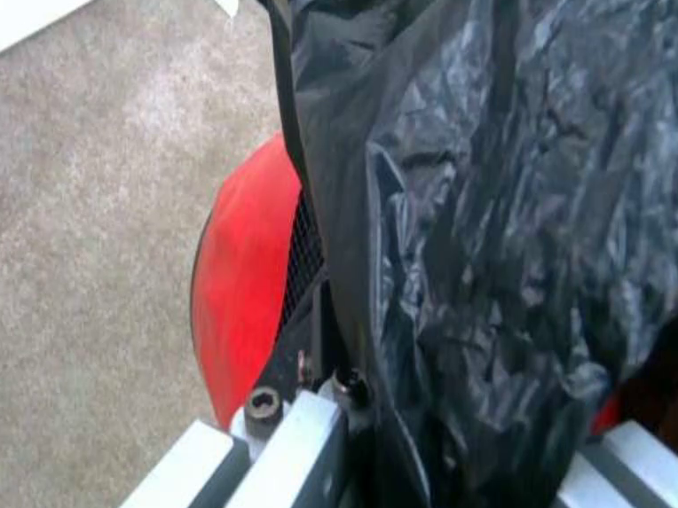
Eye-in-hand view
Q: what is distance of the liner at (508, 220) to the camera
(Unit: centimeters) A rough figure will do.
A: 8 cm
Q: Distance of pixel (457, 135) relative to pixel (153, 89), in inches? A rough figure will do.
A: 29 in
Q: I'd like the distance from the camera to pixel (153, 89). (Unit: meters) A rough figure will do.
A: 0.70 m
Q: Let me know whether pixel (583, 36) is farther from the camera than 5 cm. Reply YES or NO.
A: YES
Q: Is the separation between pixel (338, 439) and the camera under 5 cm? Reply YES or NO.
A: NO
